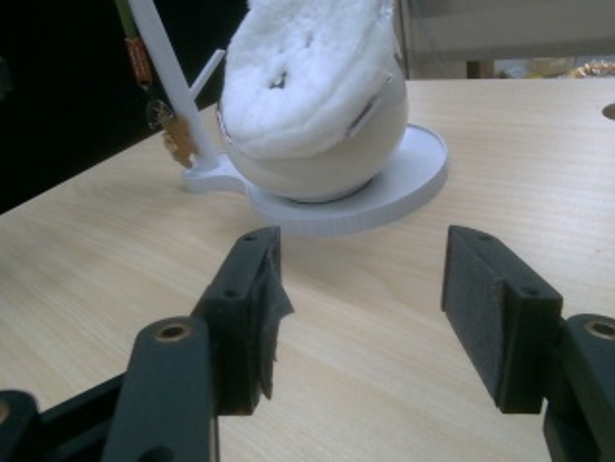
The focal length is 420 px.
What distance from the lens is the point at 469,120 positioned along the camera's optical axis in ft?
1.297

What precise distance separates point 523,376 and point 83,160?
0.827 metres

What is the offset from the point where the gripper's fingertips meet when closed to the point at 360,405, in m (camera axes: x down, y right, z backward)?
(0.070, 0.010, -0.071)

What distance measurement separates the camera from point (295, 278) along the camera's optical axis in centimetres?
26.6

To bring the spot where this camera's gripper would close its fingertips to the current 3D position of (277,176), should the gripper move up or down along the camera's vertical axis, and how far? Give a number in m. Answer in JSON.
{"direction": "up", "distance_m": 0.042}

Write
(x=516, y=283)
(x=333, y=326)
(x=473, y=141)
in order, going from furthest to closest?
(x=473, y=141)
(x=333, y=326)
(x=516, y=283)

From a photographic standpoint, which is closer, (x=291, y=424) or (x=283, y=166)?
(x=291, y=424)

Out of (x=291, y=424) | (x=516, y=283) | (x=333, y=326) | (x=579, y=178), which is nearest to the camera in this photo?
(x=516, y=283)

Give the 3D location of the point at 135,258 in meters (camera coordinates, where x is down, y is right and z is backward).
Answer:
(0.022, -0.134, -0.333)

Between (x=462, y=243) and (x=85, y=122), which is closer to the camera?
(x=462, y=243)

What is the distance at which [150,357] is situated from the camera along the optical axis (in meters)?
0.063

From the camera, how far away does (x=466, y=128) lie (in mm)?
385

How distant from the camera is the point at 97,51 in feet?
2.424

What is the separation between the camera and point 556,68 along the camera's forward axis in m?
2.093

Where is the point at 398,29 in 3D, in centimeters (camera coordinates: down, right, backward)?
(-81.9, 37.4, -168.1)

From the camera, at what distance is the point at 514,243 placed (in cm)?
24.1

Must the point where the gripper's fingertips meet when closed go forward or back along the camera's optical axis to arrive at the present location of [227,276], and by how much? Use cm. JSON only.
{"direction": "back", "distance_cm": 3.2}

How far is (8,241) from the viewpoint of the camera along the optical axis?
1.373 ft

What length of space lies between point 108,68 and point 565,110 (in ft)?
2.404

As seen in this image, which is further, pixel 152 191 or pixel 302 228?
pixel 152 191

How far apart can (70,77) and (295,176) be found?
2.071 feet

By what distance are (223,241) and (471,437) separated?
0.219 m

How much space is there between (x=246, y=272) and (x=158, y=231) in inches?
11.96

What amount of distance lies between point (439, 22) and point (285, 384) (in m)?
1.713

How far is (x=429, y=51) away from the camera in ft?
5.479

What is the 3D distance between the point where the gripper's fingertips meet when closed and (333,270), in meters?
0.151

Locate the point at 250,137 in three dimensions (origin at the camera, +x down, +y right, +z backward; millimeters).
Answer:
(-55, -33, -249)
